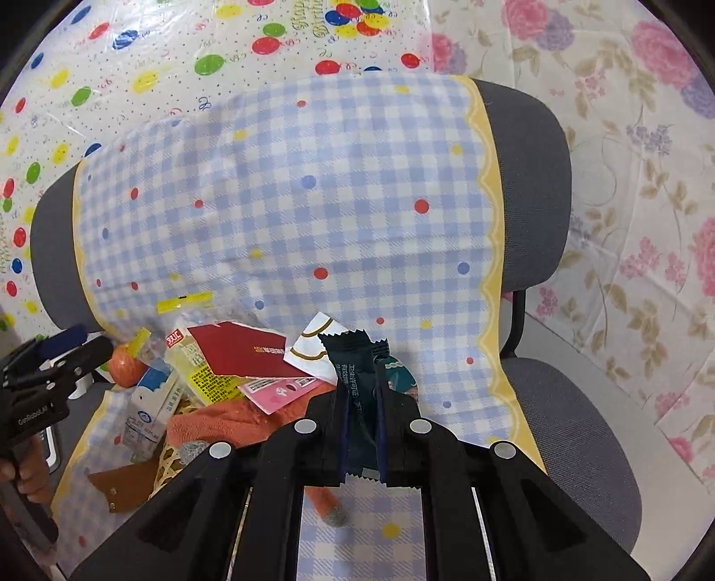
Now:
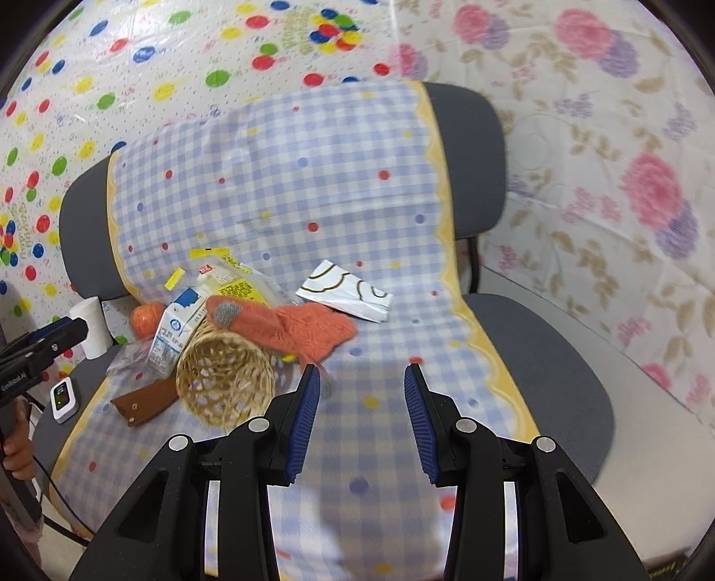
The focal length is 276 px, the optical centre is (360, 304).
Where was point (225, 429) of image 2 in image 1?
hidden
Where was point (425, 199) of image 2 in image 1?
[473, 242]
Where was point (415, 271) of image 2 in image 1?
[450, 332]
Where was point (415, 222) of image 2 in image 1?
[457, 272]
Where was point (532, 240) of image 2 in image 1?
[580, 288]
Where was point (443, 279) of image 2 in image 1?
[482, 344]
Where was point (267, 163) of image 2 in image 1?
[259, 181]
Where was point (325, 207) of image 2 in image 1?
[337, 248]
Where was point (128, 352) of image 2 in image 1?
[106, 403]
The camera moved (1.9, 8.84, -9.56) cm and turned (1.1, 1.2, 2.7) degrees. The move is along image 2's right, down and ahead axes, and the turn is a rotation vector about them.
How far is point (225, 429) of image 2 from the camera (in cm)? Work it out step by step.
Same point in image 1: hidden, so can't triangulate
Depth by eye ≈ 22.0 cm
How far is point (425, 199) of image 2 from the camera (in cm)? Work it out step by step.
Same point in image 1: (473, 242)
Lens distortion: too large to triangulate
Depth by eye ≈ 38.2 cm
